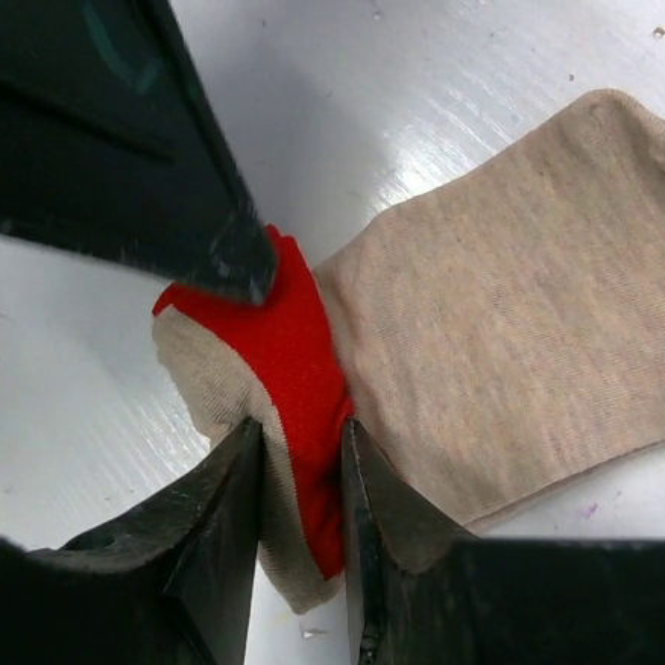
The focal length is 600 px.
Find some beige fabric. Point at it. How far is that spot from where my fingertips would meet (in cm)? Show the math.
Where the fingertips would meet: pixel (302, 435), depth ~ 14.9 cm
Beige fabric: pixel (559, 312), depth ~ 14.0 cm
Ahead = object depth - fingertip depth = 14.0 - 14.9 = -0.9 cm
Right of the fingertips ~ 6.1 cm
Down from the fingertips ~ -3.0 cm
Straight-line distance = sqrt(ahead**2 + right**2 + down**2) = sqrt((-0.9)**2 + 6.1**2 + (-3.0)**2) = 6.9 cm
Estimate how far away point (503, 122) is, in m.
0.159
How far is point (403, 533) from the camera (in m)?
0.078
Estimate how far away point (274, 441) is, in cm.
13.2
